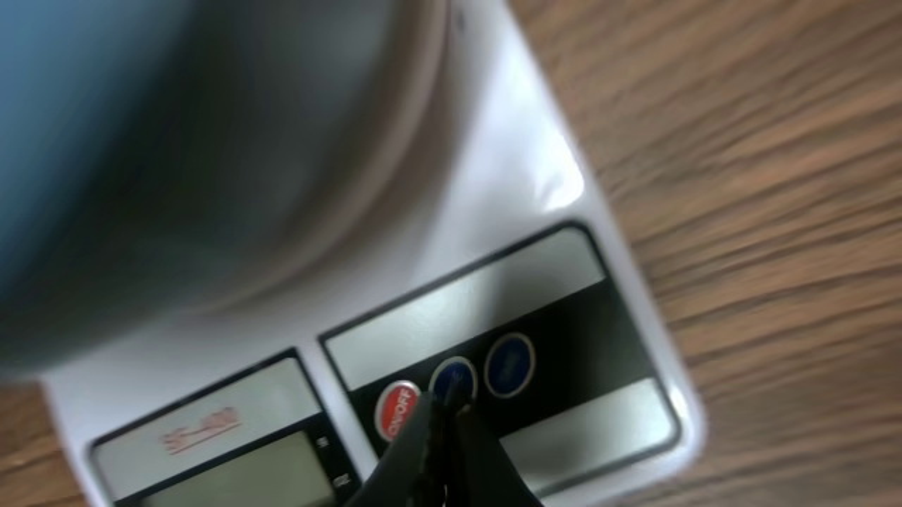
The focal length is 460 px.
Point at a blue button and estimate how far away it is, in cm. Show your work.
Pixel: (512, 354)
Opposite edges: (510, 334), (510, 396)
Apparent span = 396 - 334 = 62 px
Actual span: about 1.4 cm
Depth = focal length * actual span / apparent span = 460 * 1.4 / 62 = 10.4 cm
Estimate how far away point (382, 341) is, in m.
0.108
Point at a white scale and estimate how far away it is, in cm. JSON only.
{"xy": [236, 407], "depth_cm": 11.4}
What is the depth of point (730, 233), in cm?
11.4
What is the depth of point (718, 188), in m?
0.115
